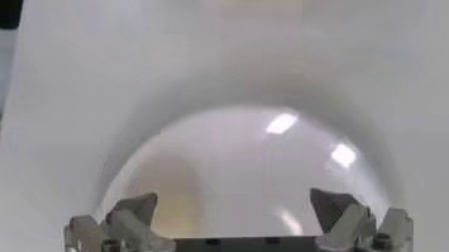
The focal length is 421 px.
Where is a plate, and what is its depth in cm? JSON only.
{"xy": [247, 142], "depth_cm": 43.8}
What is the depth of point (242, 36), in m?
0.463
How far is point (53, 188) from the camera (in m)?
0.436
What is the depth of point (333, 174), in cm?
44.1
